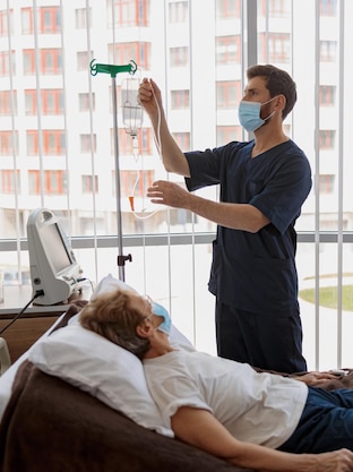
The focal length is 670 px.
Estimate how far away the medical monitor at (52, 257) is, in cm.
237.9
